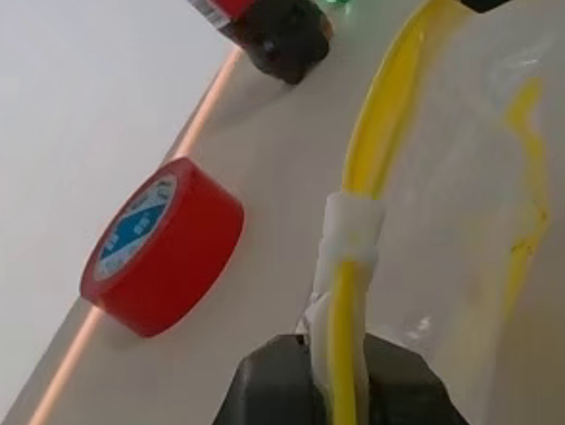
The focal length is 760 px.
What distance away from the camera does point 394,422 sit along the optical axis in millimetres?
68

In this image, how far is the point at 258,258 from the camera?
1.342 feet

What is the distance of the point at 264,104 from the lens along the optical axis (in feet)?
1.881

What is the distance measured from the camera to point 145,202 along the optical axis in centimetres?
49.3

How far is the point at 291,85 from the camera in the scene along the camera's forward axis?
1.821 feet

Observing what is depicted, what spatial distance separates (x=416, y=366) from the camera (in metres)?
0.076

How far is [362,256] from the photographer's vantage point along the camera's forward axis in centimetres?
7.9

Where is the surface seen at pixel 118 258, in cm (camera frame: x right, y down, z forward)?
(-10.1, 2.9, 45.8)

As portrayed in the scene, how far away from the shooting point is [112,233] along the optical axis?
1.670ft
